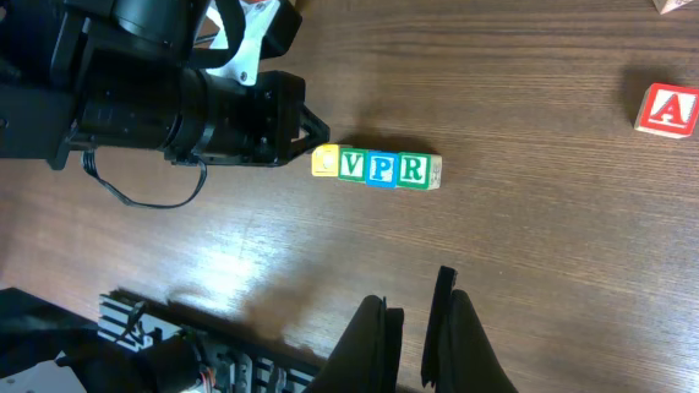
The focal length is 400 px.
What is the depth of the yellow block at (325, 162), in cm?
38.7
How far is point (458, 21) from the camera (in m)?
0.35
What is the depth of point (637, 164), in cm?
29.6
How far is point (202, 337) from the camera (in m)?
0.47
